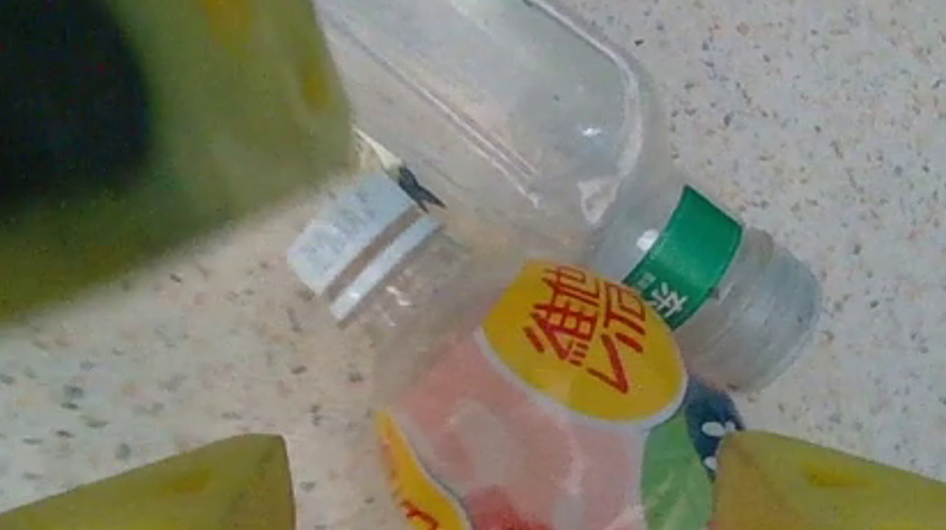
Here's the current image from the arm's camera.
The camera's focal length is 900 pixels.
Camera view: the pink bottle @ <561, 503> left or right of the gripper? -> right
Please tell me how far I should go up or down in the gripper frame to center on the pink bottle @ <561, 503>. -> down: 6 centimetres
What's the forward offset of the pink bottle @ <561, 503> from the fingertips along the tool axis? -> 5 centimetres
